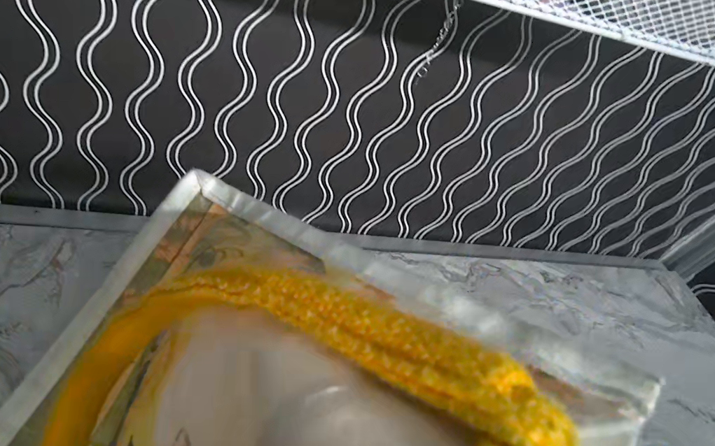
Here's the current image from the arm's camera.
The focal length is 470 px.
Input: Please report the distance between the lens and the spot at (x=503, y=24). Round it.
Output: Approx. 45 cm.
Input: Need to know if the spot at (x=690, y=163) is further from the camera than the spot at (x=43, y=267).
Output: Yes.
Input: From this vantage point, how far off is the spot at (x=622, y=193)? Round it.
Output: Approx. 69 cm.
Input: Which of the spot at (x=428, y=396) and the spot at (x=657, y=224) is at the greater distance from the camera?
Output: The spot at (x=657, y=224).
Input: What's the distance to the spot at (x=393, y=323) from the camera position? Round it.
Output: Approx. 10 cm.
